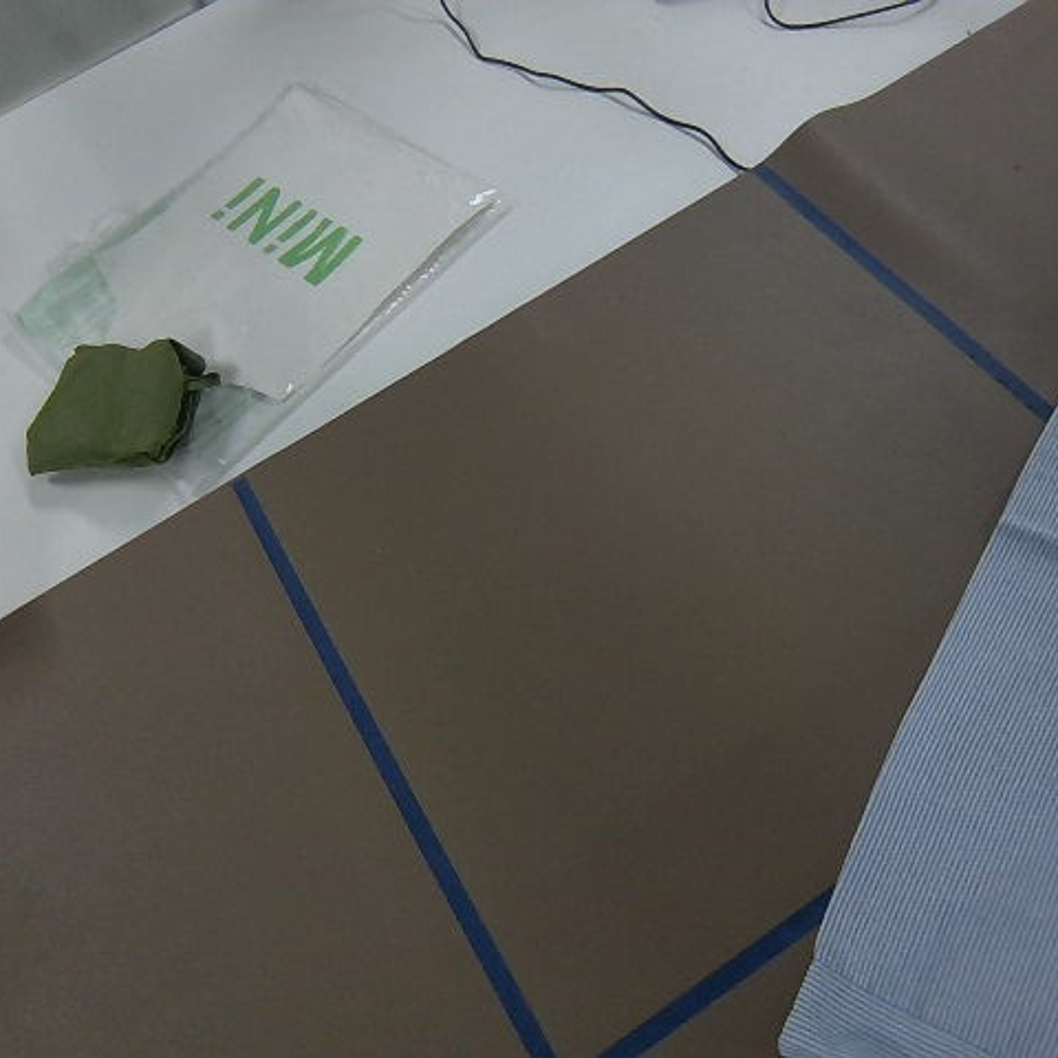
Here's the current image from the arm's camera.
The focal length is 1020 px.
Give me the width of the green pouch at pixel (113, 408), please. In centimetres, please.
12.7
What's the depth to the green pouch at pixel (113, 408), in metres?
0.793
